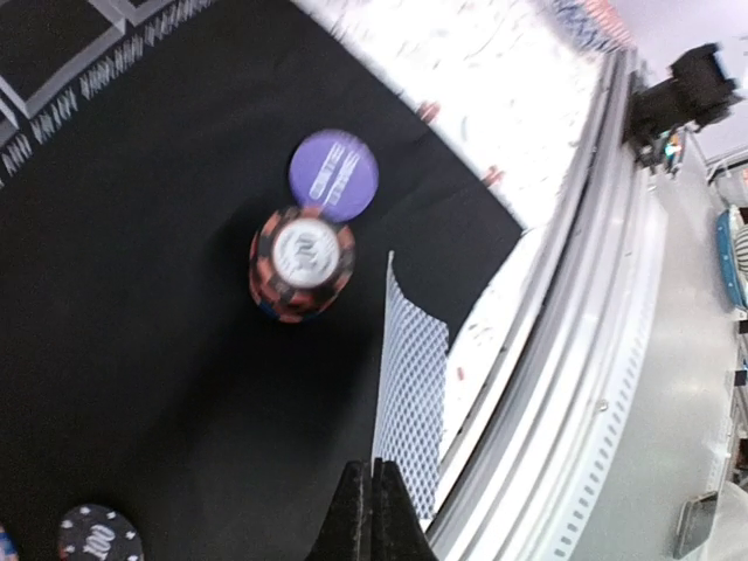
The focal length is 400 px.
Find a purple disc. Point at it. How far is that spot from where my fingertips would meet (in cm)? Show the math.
Where the fingertips would meet: at (371, 477), depth ≈ 9.4 cm
Purple disc: at (333, 174), depth ≈ 19.8 cm
Ahead = object depth − fingertip depth = 19.8 − 9.4 = 10.4 cm
Right of the fingertips ≈ -1.9 cm
Down from the fingertips ≈ -10.3 cm
Distance = √(ahead² + right² + down²) = √(10.4² + (-1.9)² + (-10.3)²) = 14.8 cm
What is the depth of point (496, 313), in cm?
23.6
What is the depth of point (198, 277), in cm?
16.4
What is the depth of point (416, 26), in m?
0.259
